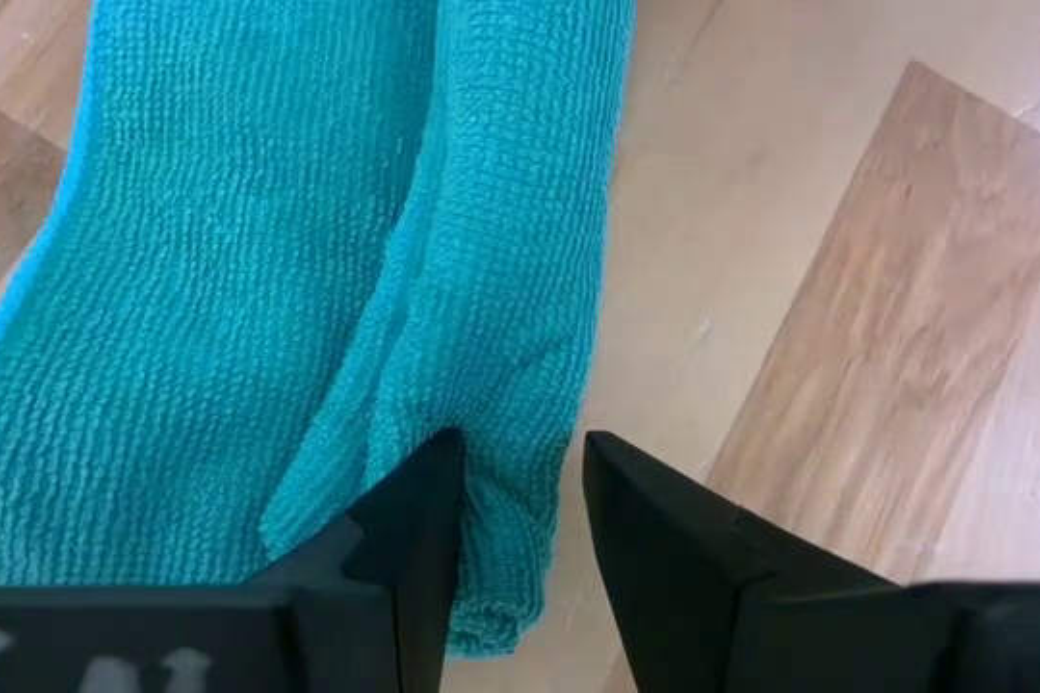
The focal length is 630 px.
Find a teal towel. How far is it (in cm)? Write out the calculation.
Pixel: (305, 289)
Opposite edges: (27, 257), (592, 333)
Size in pixels = sqrt((592 - 27)**2 + (333 - 257)**2) = 570 px
Physical size ~ 9.5 cm
Depth = focal length * physical size / size in pixels = 630 * 9.5 / 570 = 10.5 cm
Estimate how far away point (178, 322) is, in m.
0.10
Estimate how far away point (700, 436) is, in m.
0.12
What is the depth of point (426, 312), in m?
0.10
